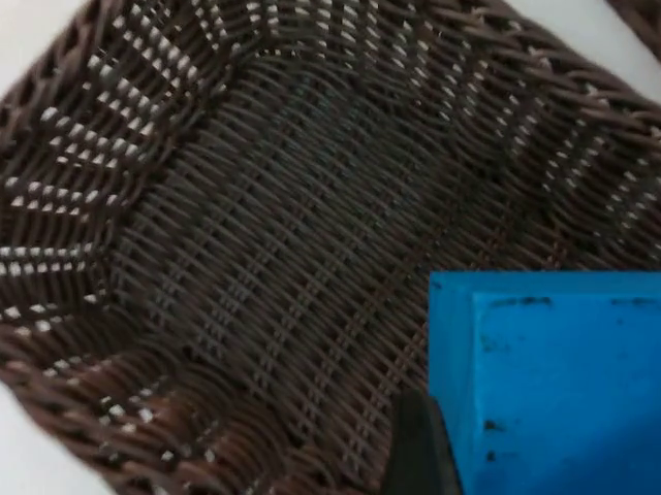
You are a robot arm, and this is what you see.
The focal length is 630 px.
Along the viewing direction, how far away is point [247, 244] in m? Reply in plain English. Estimated at 0.247 m.
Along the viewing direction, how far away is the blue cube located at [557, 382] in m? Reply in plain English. Estimated at 0.079 m.
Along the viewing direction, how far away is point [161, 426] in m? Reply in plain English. Estimated at 0.198 m.
